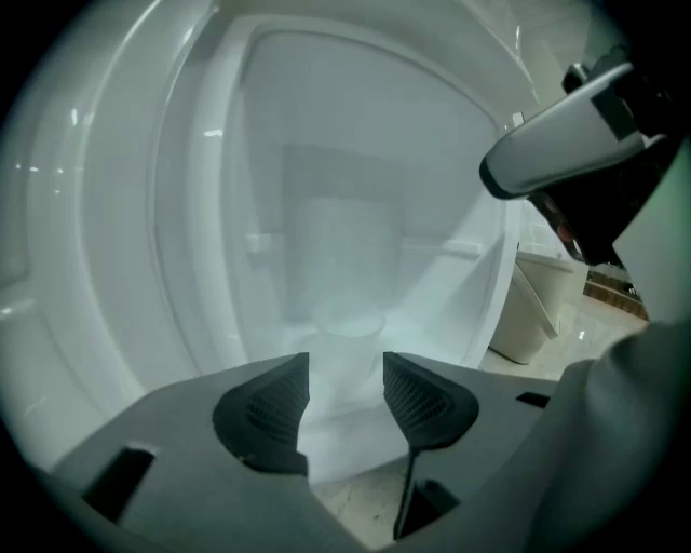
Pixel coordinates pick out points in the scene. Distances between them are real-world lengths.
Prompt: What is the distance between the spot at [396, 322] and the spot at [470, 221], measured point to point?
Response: 20.3 centimeters

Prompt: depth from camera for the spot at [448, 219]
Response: 20.1 centimeters

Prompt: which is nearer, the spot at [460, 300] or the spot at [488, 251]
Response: The spot at [488, 251]

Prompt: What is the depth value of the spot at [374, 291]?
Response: 28.7 centimeters

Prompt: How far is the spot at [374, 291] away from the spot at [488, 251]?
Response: 18.5 centimeters

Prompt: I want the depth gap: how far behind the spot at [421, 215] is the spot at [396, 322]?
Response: 4.8 centimeters

